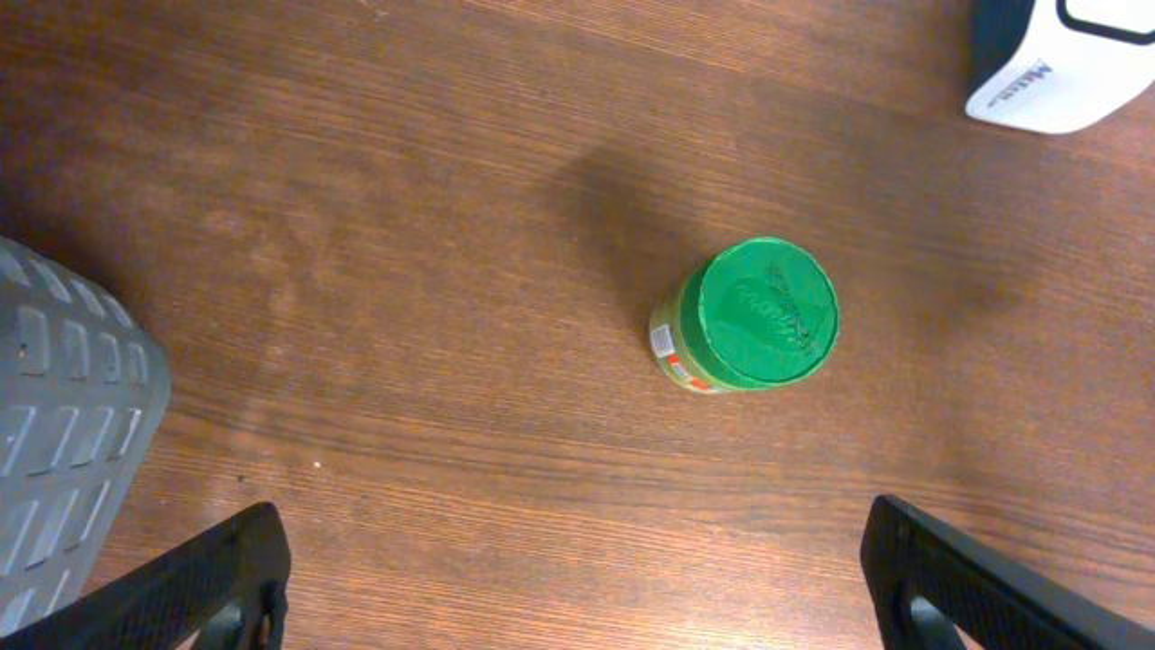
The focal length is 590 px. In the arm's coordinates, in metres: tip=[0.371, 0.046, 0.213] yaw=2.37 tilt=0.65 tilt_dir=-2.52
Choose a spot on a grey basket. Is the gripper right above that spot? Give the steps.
Grey basket: at (85, 381)
Going straight down, the gripper lands at: (522, 464)
Error right in the picture ≈ -0.161 m
Error up in the picture ≈ 0.033 m
Picture right, in the arm's axes = (cos(yaw), sin(yaw)) = (cos(2.37), sin(2.37)) = (-0.717, 0.697)
Picture up, in the arm's axes = (-sin(yaw), cos(yaw)) = (-0.697, -0.717)
Move = error right * picture right + error up * picture up = -0.161 * (-0.717, 0.697) + 0.033 * (-0.697, -0.717) = (0.092, -0.136) m
Target = tip + move = (0.371, 0.046) + (0.092, -0.136) = (0.463, -0.090) m
Length of the move = sqrt(0.092^2 + (-0.136)^2) = 0.164 m
Lined up (within 0.02 m)? 0.164 >= 0.02, so no
